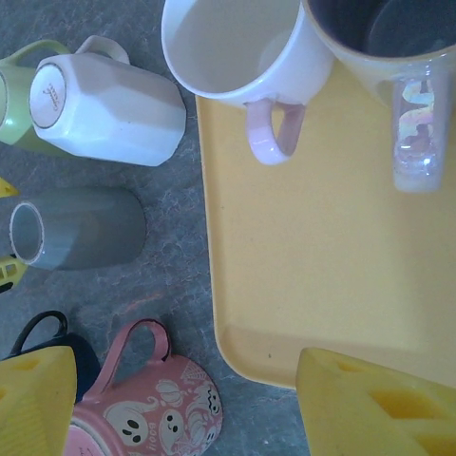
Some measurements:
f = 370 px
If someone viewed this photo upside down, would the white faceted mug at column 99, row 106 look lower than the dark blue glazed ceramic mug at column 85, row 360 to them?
yes
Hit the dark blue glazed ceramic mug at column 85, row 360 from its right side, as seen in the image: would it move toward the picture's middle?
no
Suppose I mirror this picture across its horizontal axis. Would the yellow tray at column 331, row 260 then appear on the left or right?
right
